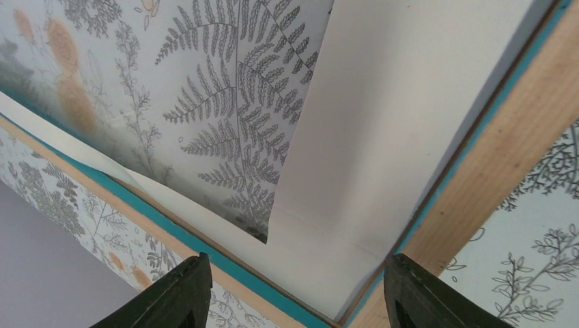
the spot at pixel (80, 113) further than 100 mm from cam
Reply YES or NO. YES
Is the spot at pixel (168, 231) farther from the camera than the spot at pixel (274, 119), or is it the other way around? spot at pixel (168, 231)
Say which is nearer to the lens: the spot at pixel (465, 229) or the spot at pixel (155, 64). spot at pixel (465, 229)
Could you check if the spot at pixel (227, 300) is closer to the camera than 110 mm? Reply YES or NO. NO
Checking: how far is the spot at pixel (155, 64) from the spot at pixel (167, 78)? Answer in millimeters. 9
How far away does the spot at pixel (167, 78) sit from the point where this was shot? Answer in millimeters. 148
